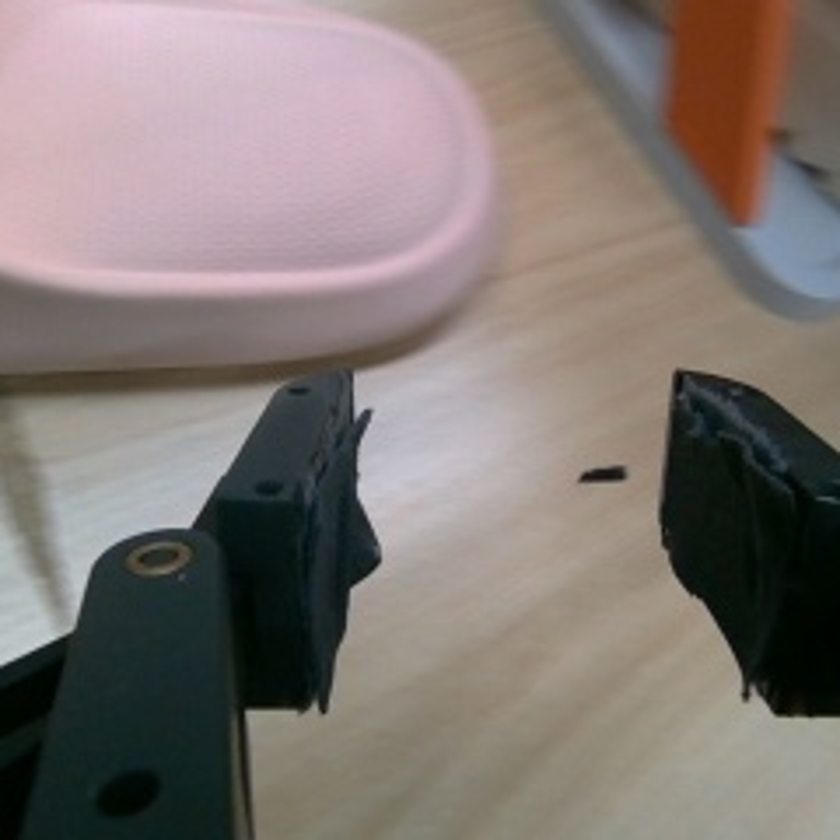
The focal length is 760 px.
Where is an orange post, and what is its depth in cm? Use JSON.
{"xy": [729, 61], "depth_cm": 18.4}
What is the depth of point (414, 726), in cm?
15.5
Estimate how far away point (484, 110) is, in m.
0.22
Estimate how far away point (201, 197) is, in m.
0.16
